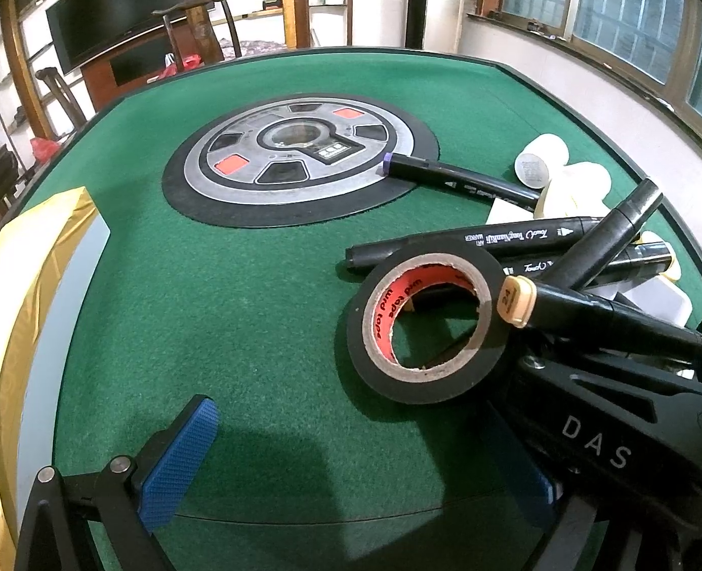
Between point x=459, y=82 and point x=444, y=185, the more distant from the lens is point x=459, y=82.
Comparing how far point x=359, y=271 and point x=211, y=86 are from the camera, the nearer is point x=359, y=271.
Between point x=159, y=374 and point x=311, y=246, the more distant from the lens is point x=311, y=246.
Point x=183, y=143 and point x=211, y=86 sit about 22.1 cm from each other.
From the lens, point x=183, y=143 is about 24.9 cm away.
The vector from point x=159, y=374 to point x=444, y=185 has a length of 19.6 cm.
